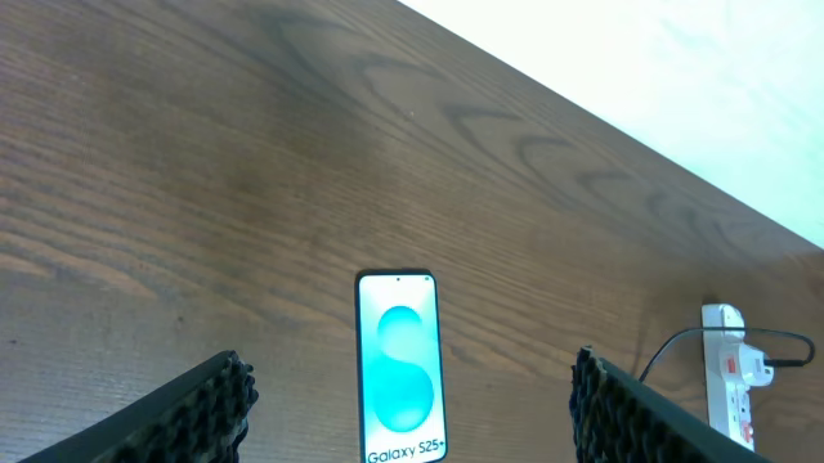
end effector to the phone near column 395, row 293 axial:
22.8 cm.
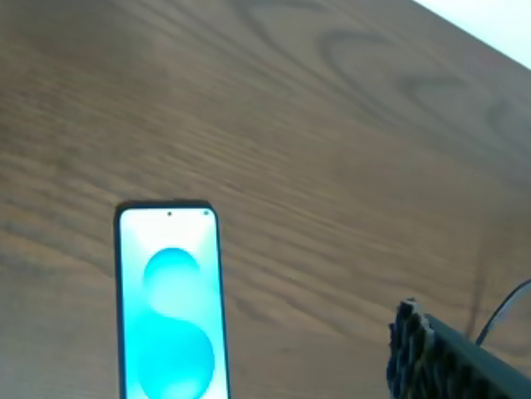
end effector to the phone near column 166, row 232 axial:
22.8 cm.
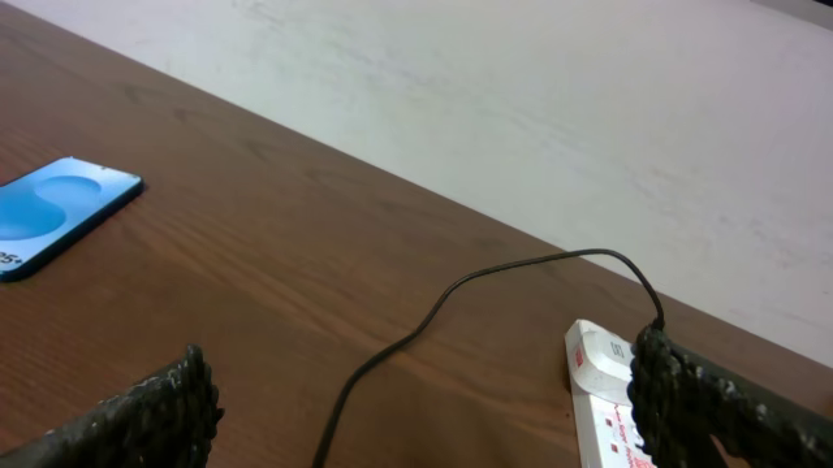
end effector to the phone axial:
25.0 cm.
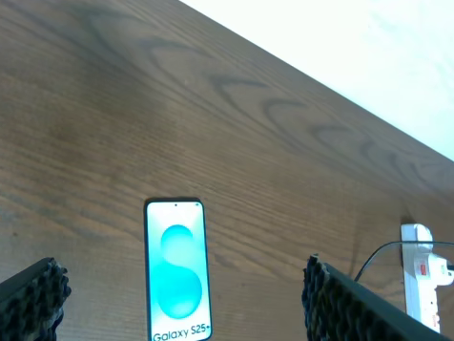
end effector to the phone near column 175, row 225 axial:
22.1 cm.
